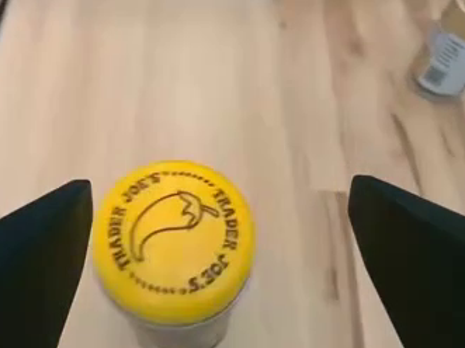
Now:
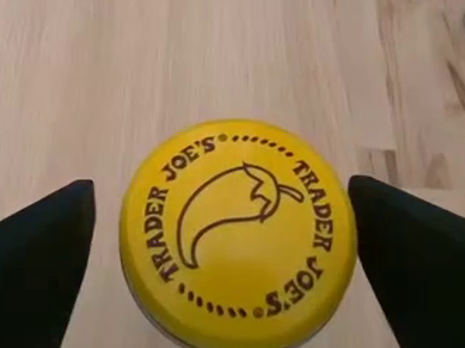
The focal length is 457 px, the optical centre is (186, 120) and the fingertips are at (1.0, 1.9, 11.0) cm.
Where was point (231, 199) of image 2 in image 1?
[169, 215]
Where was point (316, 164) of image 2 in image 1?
[230, 192]
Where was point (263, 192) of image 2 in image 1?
[191, 210]
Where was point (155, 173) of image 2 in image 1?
[117, 197]
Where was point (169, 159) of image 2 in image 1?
[127, 187]
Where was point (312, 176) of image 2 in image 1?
[226, 199]
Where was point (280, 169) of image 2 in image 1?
[204, 194]
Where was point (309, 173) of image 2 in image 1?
[224, 197]
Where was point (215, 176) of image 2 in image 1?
[159, 199]
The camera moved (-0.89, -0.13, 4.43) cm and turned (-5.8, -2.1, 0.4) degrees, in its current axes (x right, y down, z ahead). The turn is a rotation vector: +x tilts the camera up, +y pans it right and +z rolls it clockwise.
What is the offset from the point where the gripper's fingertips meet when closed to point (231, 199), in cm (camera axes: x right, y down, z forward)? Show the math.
Same point in image 1: (169, 215)
Lens distortion: small
Corrected for the turn = (169, 215) rotated by (5.8, 2.1, -0.4) degrees = (186, 168)
Parallax in x = 186 - 231 = -45 px
Pixels from centre = 186 - 186 = 0 px
Depth = (focal length * move right - pixels from centre * move ahead) / parallax = (457 * (-0.89) - 0 * 4.43) / (-45) = (-406.73 - 0) / (-45) = -406.73 / (-45) = 9.0 cm
Right of the camera = (x - centre x) * depth / focal length = (231 - 186) * 9.0 / 457 = 0.9 cm
Down from the camera = (y - centre y) * depth / focal length = (199 - 120) * 9.0 / 457 = 1.6 cm
From the fingertips = (right, down, depth) - fingertips = (0.9, 1.6, 9.0) - (1.0, 1.9, 11.0) = (-0.1, -0.3, -2.0) cm
Between the fingers? yes
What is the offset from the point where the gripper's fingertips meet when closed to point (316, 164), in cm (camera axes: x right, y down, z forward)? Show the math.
Same point in image 1: (230, 192)
Lens distortion: small
Corrected for the turn = (230, 192) rotated by (5.8, 2.1, -0.4) degrees = (247, 145)
Parallax in x = 247 - 316 = -69 px
Pixels from centre = 247 - 186 = 61 px
Depth = (focal length * move right - pixels from centre * move ahead) / parallax = (457 * (-0.89) - 61 * 4.43) / (-69) = (-406.73 - 270.23) / (-69) = -676.96 / (-69) = 9.8 cm
Right of the camera = (x - centre x) * depth / focal length = (316 - 186) * 9.8 / 457 = 2.8 cm
Down from the camera = (y - centre y) * depth / focal length = (164 - 120) * 9.8 / 457 = 0.9 cm
From the fingertips = (right, down, depth) - fingertips = (2.8, 0.9, 9.8) - (1.0, 1.9, 11.0) = (1.8, -1.0, -1.2) cm
Between the fingers? maybe
